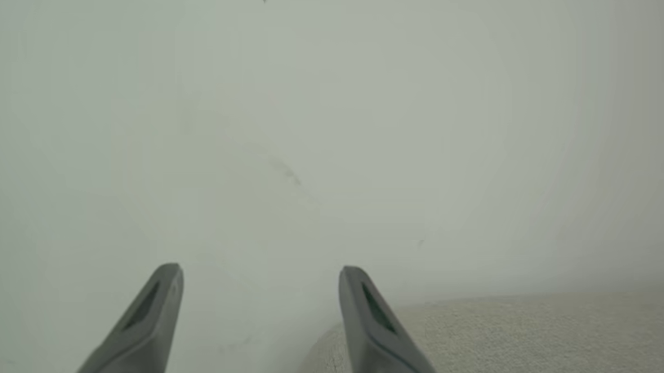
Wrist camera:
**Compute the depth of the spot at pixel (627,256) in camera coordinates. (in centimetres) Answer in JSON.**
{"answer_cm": 56.3}

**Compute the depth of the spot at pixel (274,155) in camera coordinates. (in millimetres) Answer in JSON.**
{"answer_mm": 423}

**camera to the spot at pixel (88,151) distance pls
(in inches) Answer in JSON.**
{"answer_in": 14.8}

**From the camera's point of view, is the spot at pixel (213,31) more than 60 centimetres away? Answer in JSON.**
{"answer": false}

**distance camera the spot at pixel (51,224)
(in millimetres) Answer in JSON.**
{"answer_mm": 384}

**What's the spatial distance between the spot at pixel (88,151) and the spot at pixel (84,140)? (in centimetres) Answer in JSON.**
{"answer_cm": 1.1}

